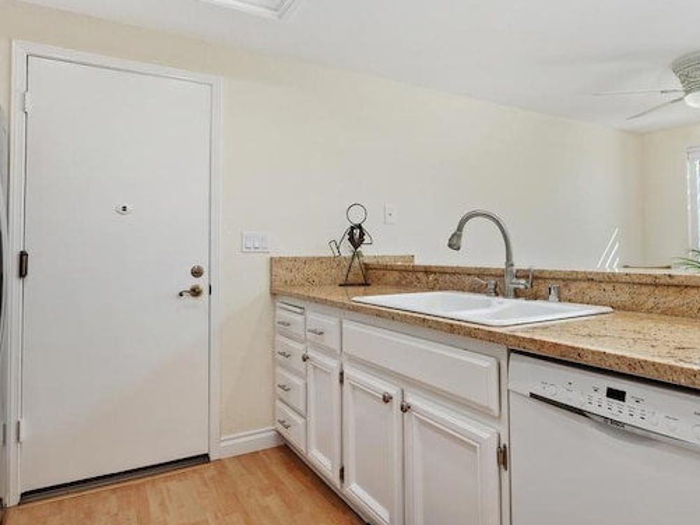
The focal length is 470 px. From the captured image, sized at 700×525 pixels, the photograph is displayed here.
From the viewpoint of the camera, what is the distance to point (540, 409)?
1.00m

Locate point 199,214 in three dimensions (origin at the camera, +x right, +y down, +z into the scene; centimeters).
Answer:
(-75, -24, 238)

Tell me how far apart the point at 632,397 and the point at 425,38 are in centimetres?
213

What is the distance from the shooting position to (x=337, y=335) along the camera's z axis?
183cm

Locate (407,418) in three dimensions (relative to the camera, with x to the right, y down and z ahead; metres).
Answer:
(0.18, 0.47, 1.42)

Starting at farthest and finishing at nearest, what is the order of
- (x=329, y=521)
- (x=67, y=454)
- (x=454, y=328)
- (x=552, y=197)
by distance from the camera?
(x=552, y=197) > (x=67, y=454) > (x=329, y=521) > (x=454, y=328)

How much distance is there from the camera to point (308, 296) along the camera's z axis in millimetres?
2056

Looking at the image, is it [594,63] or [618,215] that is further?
[618,215]

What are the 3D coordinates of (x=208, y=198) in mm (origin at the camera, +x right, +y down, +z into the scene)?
(-707, -322, 2398)

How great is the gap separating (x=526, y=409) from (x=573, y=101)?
10.1ft

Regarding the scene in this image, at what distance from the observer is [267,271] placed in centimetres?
256

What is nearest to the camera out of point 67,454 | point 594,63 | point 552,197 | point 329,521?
point 329,521

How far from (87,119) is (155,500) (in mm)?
1688

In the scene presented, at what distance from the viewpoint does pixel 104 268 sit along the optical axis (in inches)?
86.5

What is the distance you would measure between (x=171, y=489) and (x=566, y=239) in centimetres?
333

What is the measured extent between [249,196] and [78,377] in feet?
3.76

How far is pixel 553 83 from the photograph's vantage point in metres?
3.01

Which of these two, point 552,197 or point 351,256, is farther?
point 552,197

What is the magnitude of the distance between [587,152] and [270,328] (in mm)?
3147

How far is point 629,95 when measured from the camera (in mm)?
3227

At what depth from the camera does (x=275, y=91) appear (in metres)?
2.60

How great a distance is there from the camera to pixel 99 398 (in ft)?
7.20

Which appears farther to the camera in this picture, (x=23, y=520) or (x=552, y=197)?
(x=552, y=197)
